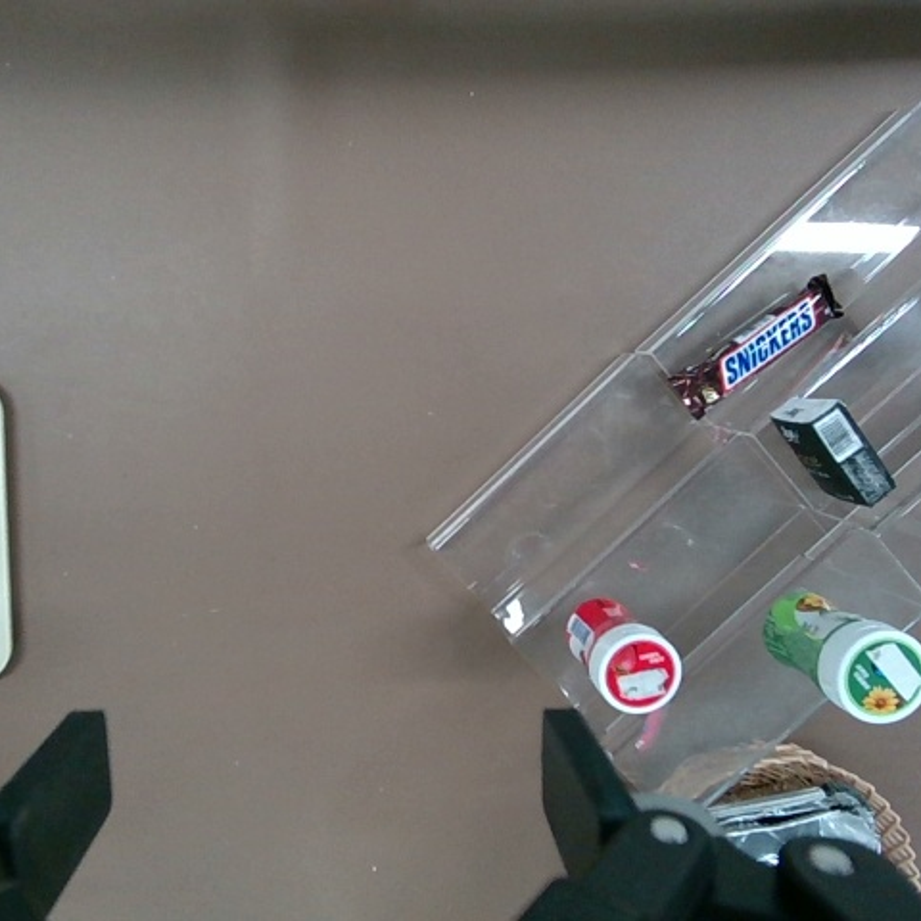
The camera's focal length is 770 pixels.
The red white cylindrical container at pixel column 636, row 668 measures 0.046 m across.
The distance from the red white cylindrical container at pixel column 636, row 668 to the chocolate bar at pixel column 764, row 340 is 0.269 m.
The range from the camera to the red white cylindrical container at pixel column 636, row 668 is 0.439 m.
